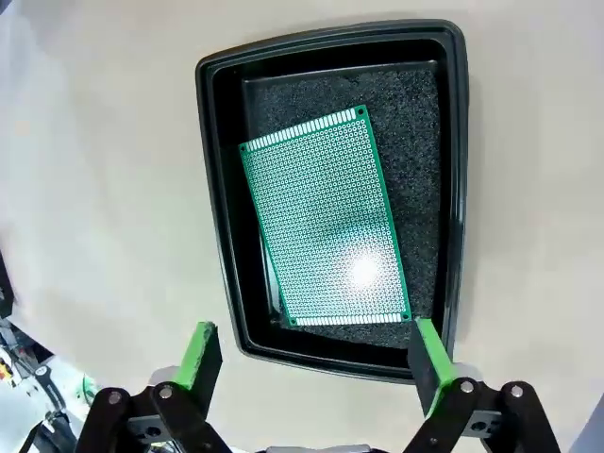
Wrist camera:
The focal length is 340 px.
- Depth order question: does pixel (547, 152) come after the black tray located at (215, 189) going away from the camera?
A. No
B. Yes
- A. No
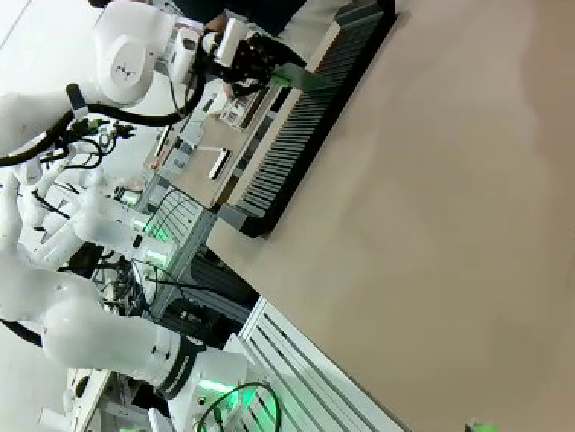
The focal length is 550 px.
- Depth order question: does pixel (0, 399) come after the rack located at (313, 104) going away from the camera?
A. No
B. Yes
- B. Yes
